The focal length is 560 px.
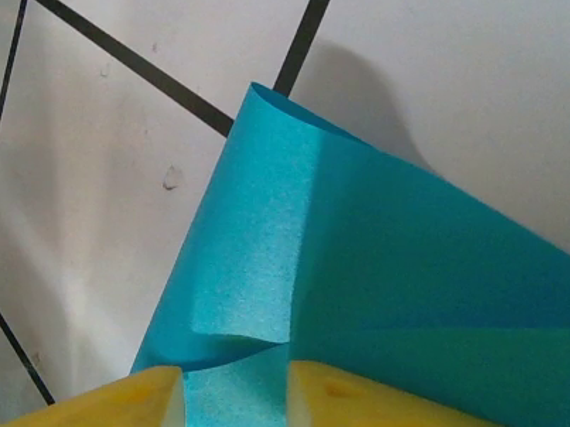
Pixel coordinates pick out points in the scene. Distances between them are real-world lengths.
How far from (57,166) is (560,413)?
0.126 meters

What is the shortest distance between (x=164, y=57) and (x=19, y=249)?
0.085 metres

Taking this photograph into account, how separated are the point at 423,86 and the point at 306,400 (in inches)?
1.87

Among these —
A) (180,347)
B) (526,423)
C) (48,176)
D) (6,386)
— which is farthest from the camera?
(6,386)

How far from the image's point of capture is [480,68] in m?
0.078

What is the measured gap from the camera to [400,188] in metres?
0.083

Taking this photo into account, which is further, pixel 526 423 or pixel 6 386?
pixel 6 386

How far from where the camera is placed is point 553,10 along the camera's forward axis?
72 mm

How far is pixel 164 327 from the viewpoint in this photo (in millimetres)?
105

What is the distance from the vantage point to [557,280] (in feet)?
0.240

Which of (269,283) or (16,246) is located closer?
(269,283)

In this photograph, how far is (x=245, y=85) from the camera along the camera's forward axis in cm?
10.4

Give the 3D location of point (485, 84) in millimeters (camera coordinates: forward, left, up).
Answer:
(78, -27, 18)

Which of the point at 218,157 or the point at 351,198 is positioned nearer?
the point at 351,198

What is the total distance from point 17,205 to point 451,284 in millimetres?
133

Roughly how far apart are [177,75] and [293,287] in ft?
0.173

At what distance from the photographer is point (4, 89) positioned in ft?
0.534

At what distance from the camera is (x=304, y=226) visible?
0.089 metres

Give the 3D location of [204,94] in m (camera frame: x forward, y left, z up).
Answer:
(0.110, 0.016, 0.024)

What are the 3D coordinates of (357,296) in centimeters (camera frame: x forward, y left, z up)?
(8.7, -1.1, -1.2)

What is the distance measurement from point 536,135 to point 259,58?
4.9 cm

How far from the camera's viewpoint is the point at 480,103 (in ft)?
0.258

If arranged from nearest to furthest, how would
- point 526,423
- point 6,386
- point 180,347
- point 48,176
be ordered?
point 526,423 < point 180,347 < point 48,176 < point 6,386
